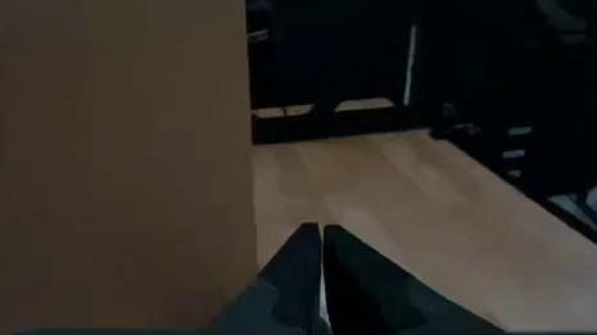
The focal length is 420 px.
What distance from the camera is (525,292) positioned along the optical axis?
38.3 cm

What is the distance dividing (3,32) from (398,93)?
0.733m

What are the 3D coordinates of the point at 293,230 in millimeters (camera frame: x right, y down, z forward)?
(-6, 72, 476)

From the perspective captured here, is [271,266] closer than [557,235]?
Yes

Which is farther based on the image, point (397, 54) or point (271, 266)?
point (397, 54)

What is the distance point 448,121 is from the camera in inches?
29.59

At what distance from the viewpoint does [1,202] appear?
0.527ft

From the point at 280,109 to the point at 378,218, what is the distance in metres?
0.355

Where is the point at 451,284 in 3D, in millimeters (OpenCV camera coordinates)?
(142, 109, 393)

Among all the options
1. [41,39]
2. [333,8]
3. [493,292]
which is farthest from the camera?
[333,8]

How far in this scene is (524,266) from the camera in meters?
0.415

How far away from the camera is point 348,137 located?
721 millimetres

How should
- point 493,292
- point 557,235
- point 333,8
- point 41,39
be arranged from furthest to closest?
point 333,8, point 557,235, point 493,292, point 41,39

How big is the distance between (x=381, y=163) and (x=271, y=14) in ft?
0.986

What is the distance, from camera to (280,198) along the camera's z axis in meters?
0.539

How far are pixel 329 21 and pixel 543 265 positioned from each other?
0.508m

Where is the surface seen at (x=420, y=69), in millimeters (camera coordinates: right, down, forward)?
(217, -174, 754)

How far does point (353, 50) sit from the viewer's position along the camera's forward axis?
0.762 metres

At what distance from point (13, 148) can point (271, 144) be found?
1.777 ft

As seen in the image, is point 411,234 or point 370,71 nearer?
point 411,234

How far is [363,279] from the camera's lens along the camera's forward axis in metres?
0.074

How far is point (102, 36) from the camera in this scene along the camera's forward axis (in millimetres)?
173

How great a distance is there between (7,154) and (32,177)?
0.013m
